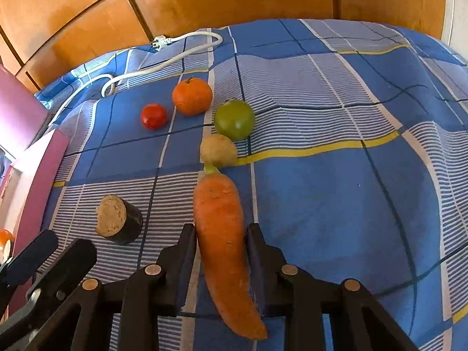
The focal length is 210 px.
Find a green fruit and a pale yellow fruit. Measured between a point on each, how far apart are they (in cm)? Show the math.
Green fruit: at (235, 116), depth ≈ 15.6 cm
Pale yellow fruit: at (217, 151), depth ≈ 14.8 cm
Gap across the image ≈ 3.0 cm
Depth gap = 15.6 - 14.8 = 0.8 cm
Distance = sqrt(gap across the image^2 + depth gap^2) = sqrt(3.0^2 + 0.8^2) = 3.1 cm
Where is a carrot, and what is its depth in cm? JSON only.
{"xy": [217, 208], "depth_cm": 11.4}
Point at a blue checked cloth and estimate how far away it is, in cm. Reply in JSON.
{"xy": [368, 169], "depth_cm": 12.5}
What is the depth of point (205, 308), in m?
0.103
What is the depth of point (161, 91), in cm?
24.4
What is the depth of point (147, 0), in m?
0.286
